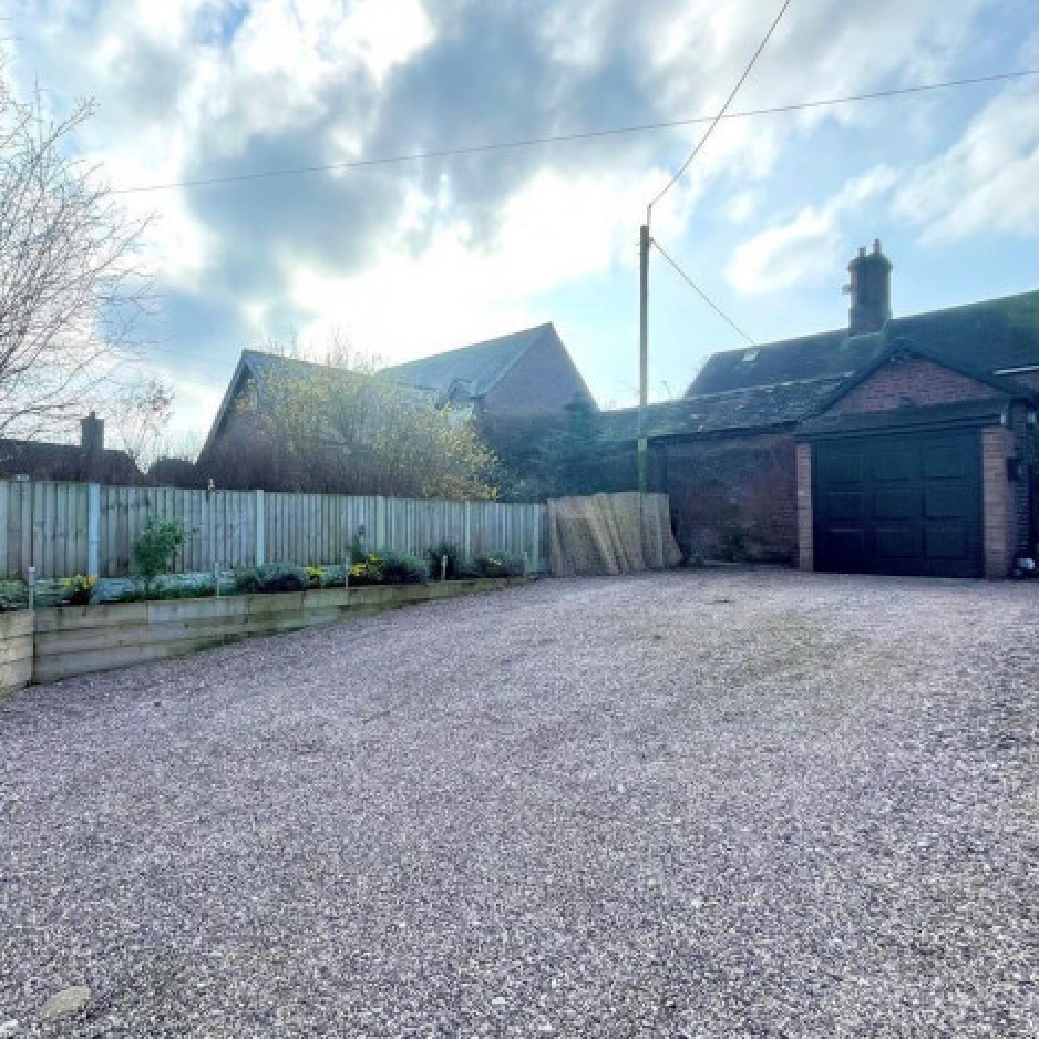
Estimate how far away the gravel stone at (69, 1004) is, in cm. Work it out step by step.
Edges: (40, 1015), (91, 991)
Actual size: about 17.4 cm
Size in pixels = sqrt((91 - 40)^2 + (1015 - 991)^2) = 56 px
Focal length: about 690 px
Distance = focal length * actual size / size in pixels = 690 * 17.4 / 56 = 214.4 cm
